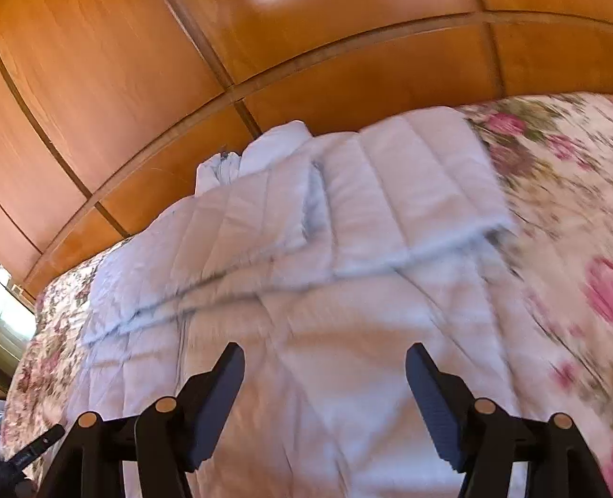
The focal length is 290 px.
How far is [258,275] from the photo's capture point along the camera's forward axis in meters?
0.210

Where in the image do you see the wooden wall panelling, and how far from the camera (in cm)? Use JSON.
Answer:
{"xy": [275, 53], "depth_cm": 34.4}

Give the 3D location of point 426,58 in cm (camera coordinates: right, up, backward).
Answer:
(16.5, 27.8, -33.0)

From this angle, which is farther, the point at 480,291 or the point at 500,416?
the point at 480,291

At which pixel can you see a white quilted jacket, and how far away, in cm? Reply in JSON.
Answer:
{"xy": [362, 252], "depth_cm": 17.8}

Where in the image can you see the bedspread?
[608,267]

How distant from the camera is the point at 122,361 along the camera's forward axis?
25.9cm

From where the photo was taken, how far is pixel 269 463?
5.25 inches

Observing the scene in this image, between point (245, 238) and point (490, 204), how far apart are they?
0.598 ft

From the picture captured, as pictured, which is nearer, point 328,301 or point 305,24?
point 328,301

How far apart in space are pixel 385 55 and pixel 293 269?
338mm

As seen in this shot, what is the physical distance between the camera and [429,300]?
155 millimetres

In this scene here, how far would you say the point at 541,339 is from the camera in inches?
4.90

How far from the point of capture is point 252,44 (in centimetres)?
33.4

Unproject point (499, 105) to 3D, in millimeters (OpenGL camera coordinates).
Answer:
(255, 202, -301)

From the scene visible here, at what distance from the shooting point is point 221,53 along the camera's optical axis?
341 millimetres

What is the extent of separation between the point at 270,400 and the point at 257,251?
109mm

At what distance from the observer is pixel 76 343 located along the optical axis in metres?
0.405

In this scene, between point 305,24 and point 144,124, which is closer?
point 305,24

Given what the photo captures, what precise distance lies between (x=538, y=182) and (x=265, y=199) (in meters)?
0.256
